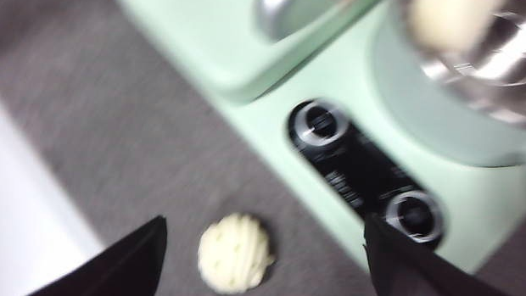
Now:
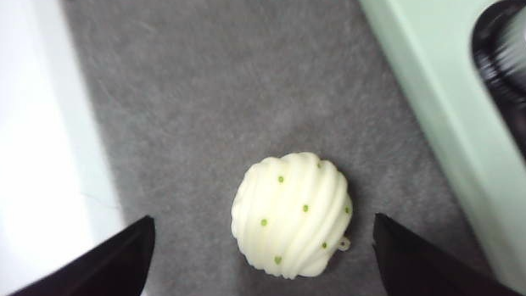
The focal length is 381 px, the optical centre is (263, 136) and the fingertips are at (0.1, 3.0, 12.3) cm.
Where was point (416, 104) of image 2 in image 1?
[274, 174]
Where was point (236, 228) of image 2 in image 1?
[203, 274]
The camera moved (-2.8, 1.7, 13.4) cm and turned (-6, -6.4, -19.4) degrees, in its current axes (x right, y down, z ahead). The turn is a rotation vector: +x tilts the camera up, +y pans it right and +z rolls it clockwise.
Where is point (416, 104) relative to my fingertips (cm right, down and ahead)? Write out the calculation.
Match in image 1: (274, 174)
Lens distortion: small
Without the rotation = (274, 174) rotated by (6, 6.4, 19.4) degrees = (309, 143)
Disparity in x = 309 - 416 = -107 px
Pixels from centre = 309 - 263 = 46 px
Depth = (focal length * move right - pixels from centre * move ahead) / disparity = (381 * (-2.8) - 46 * 13.4) / (-107) = (-1066.8 - 616.4) / (-107) = -1683.2 / (-107) = 15.7 cm
Right of the camera = (x - centre x) * depth / focal length = (416 - 263) * 15.7 / 381 = 6.3 cm
Down from the camera = (y - centre y) * depth / focal length = (104 - 136) * 15.7 / 381 = -1.3 cm
Offset = (right, down, depth) - fingertips = (6.3, -1.3, 15.7) - (0.1, 3.0, 12.3) = (6.2, -4.3, 3.4) cm
Between the fingers? no
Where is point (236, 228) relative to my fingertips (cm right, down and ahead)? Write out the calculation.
Match in image 1: (203, 274)
Lens distortion: small
Without the rotation = (203, 274) rotated by (6, 6.4, 19.4) degrees = (213, 210)
Disparity in x = 213 - 236 = -23 px
Pixels from centre = 213 - 263 = -50 px
Depth = (focal length * move right - pixels from centre * move ahead) / disparity = (381 * (-2.8) - (-50) * 13.4) / (-23) = (-1066.8 - (-670)) / (-23) = -396.8 / (-23) = 17.3 cm
Right of the camera = (x - centre x) * depth / focal length = (236 - 263) * 17.3 / 381 = -1.2 cm
Down from the camera = (y - centre y) * depth / focal length = (228 - 136) * 17.3 / 381 = 4.2 cm
Offset = (right, down, depth) - fingertips = (-1.2, 4.2, 17.3) - (0.1, 3.0, 12.3) = (-1.3, 1.2, 5.0) cm
Between the fingers? no
